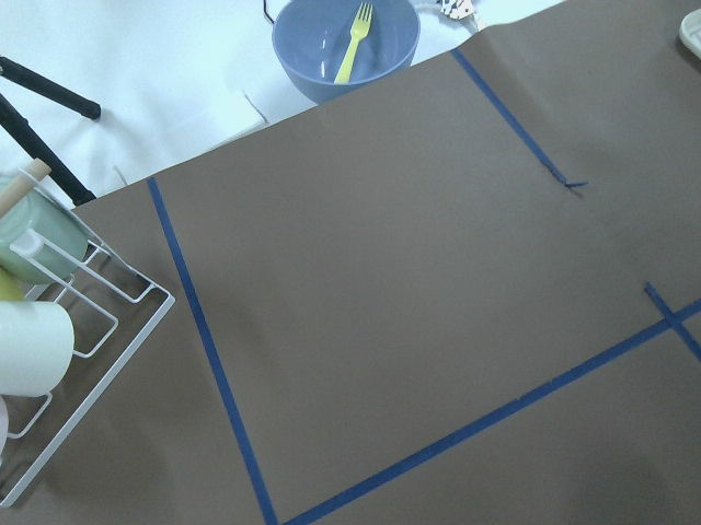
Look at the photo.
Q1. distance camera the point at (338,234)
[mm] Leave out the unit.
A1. 533

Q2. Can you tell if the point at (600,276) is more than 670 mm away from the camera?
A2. nope

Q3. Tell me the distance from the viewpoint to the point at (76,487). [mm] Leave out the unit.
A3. 443

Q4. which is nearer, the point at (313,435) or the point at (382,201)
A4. point at (313,435)

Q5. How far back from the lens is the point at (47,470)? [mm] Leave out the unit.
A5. 450

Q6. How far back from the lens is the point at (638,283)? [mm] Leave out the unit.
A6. 489

